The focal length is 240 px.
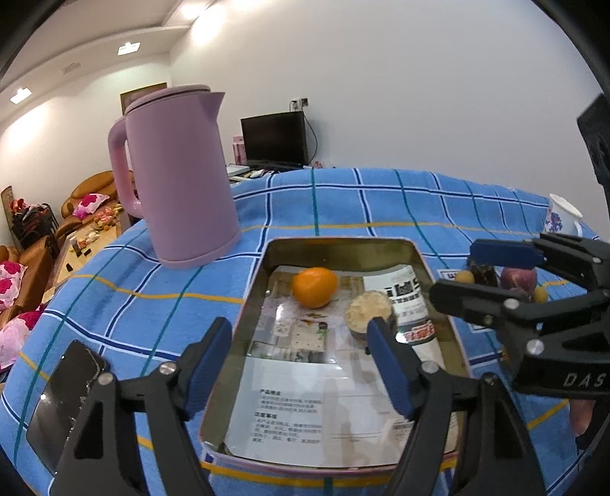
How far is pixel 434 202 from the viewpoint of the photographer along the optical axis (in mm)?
353

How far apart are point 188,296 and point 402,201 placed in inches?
13.70

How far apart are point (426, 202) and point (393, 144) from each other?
1.188 metres

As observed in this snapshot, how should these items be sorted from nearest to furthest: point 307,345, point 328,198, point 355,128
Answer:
point 307,345 → point 328,198 → point 355,128

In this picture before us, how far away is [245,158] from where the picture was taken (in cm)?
218.5

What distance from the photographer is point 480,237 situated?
0.956 feet

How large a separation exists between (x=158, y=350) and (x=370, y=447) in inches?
7.38

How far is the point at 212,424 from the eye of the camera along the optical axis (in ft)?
0.347

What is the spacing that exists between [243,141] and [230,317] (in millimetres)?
2332

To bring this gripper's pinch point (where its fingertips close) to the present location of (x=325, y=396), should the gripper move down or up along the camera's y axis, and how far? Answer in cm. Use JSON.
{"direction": "down", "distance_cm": 6.0}

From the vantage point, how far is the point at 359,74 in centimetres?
113.8

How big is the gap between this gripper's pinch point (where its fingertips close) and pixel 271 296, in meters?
0.103

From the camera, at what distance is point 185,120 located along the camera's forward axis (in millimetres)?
202

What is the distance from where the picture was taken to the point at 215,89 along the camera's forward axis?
83.77 inches

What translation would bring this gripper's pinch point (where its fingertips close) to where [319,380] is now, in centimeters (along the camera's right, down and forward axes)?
(1.5, 5.3, 2.3)

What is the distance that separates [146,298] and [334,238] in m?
0.229

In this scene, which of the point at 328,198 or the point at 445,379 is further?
the point at 328,198

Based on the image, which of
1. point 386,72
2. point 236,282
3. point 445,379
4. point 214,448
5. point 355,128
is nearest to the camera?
point 445,379

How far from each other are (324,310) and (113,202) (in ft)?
11.277

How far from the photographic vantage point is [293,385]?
15.2 cm

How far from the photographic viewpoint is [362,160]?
1486 millimetres

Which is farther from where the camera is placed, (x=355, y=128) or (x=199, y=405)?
(x=355, y=128)

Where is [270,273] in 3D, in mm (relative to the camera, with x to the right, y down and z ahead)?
(-30, 13, 244)

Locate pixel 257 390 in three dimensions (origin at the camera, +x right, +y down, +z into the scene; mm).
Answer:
(-30, 94, 149)

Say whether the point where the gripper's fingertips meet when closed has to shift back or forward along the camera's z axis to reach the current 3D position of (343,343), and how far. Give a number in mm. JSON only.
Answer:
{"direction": "forward", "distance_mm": 49}

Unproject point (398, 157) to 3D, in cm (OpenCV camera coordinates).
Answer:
(64.2, -66.6, 130.1)

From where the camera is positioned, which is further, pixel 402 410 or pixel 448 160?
pixel 448 160
